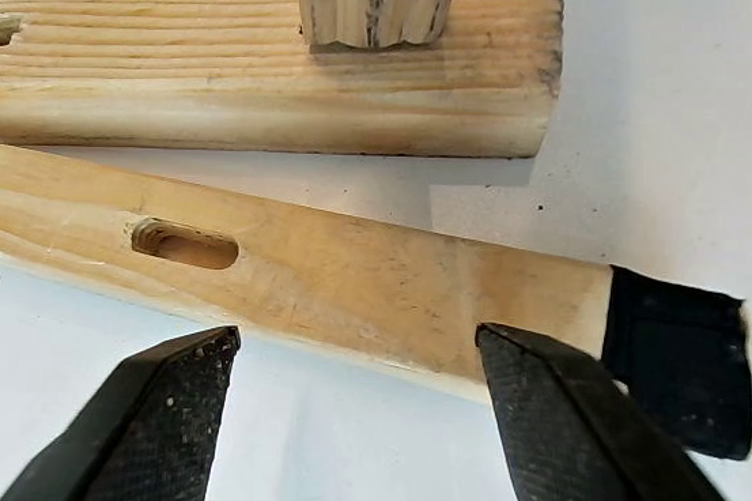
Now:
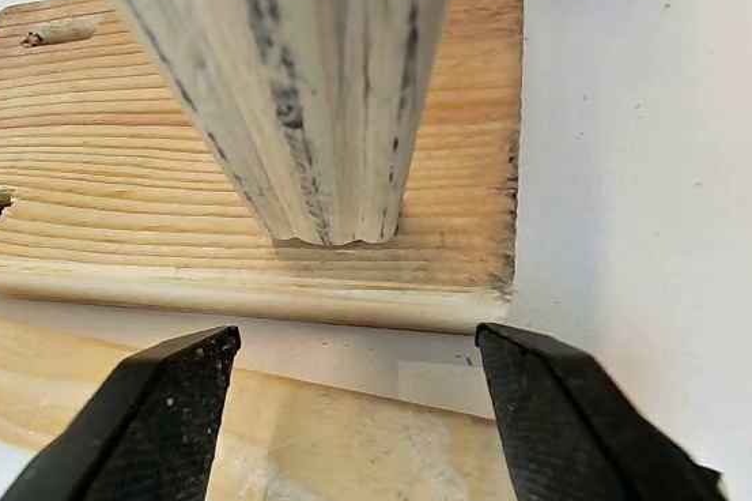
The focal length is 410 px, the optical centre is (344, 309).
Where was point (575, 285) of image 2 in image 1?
[593, 150]
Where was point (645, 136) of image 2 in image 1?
[664, 15]
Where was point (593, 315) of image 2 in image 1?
[609, 177]
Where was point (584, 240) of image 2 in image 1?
[603, 109]
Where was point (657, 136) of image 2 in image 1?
[675, 16]
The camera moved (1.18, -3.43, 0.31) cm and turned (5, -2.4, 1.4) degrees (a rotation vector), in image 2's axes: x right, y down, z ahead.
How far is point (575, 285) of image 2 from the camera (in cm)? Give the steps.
In image 1: (593, 150)
Lens distortion: small
Corrected for the turn = (593, 150) rotated by (-5, 2.4, -1.4) degrees = (606, 180)
Parallax in y = 180 − 285 = -105 px
Pixels from centre = 180 − 309 = -129 px
Depth = (focal length × move down − pixels from centre × move ahead) ÷ parallax = (410 × (-3.43) − (-129) × 0.31) ÷ (-105) = (-1406.3 − (-39.99)) ÷ (-105) = -1366.31 ÷ (-105) = 13.0 cm
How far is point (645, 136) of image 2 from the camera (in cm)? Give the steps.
In image 1: (664, 15)
Lens distortion: small
Corrected for the turn = (664, 15) rotated by (-5, 2.4, -1.4) degrees = (666, 50)
Parallax in y = 50 − 136 = -86 px
Pixels from centre = 50 − 309 = -259 px
Depth = (focal length × move down − pixels from centre × move ahead) ÷ parallax = (410 × (-3.43) − (-259) × 0.31) ÷ (-86) = (-1406.3 − (-80.29)) ÷ (-86) = -1326.01 ÷ (-86) = 15.4 cm
